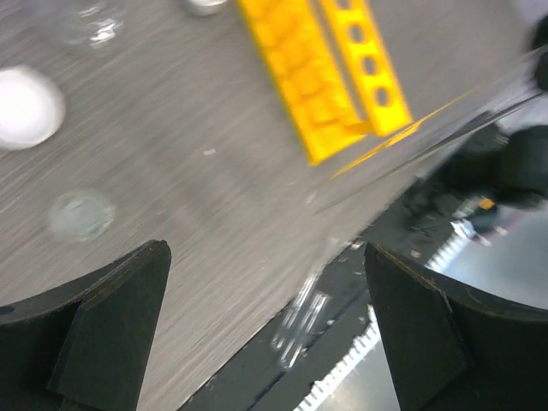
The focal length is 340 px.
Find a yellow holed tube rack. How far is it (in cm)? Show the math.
Location: (284, 26)
Edge pixels: (275, 84), (380, 37)
Size in pixels = √((380 − 275)² + (84 − 37)²) = 115 px
Actual size ≈ 11.8 cm
Depth = focal length × actual size ÷ size in pixels = 340 × 11.8 ÷ 115 = 34.9 cm
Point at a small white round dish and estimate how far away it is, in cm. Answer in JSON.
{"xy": [31, 100], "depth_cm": 29.4}
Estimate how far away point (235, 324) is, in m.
0.374
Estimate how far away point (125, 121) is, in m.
0.332
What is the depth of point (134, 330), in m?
0.109
